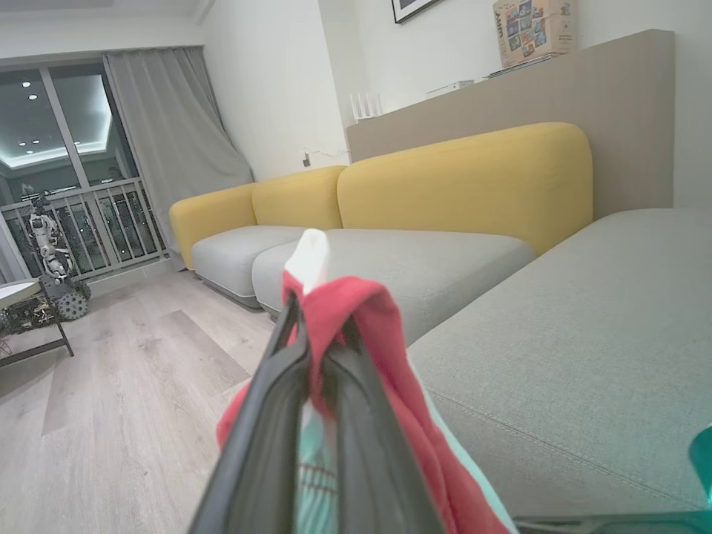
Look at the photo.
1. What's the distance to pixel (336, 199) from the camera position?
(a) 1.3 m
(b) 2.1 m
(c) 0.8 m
b
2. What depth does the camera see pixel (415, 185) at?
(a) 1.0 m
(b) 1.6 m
b
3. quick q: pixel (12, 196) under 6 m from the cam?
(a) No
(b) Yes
b
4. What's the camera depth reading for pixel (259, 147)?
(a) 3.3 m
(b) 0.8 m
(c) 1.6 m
a
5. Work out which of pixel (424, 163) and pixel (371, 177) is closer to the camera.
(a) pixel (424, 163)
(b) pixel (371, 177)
a
